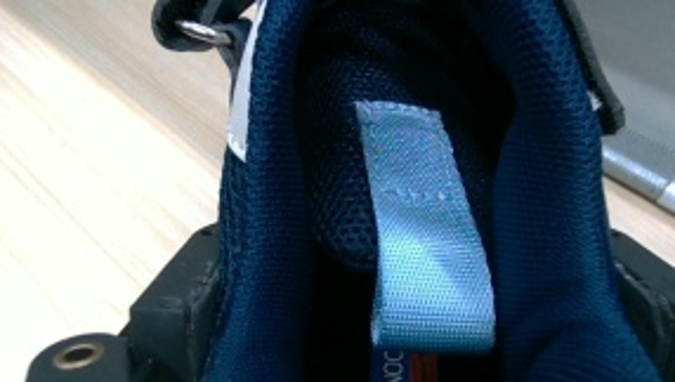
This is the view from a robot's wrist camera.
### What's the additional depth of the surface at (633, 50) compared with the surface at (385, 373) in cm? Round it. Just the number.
19

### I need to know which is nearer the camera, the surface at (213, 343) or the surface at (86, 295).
surface at (213, 343)

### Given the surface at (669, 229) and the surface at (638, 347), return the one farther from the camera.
surface at (669, 229)

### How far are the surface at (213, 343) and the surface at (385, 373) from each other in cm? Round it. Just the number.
3

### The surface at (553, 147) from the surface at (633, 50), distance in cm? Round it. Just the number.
24

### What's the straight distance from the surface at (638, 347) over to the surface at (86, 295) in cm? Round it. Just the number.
19

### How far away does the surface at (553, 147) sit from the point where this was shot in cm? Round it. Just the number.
7

